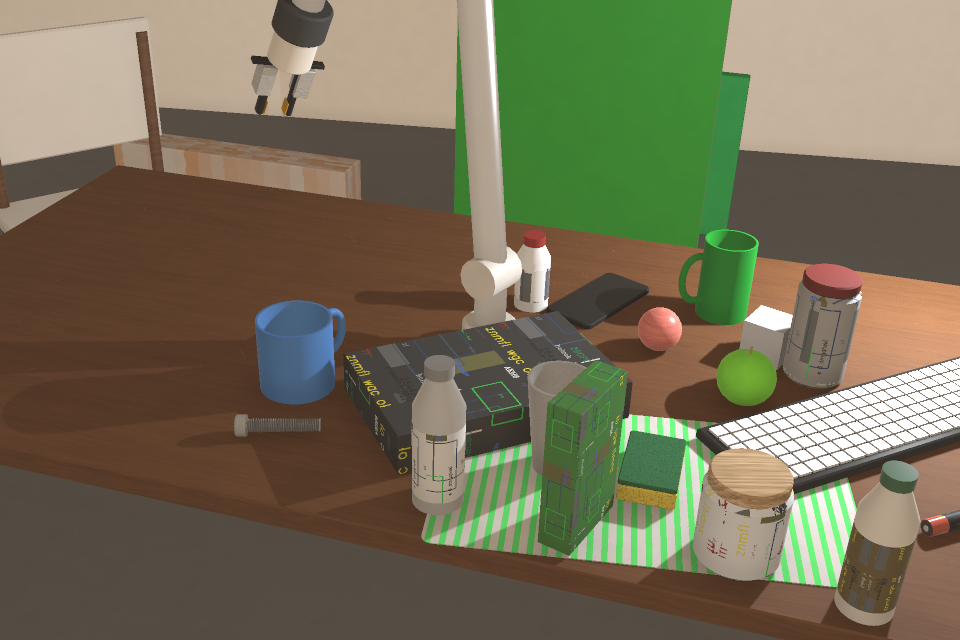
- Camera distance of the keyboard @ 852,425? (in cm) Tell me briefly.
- Roughly 123 centimetres from the viewpoint.
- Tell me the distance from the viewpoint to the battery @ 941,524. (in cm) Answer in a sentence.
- That's 108 centimetres.
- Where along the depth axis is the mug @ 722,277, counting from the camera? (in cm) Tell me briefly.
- Around 143 centimetres.
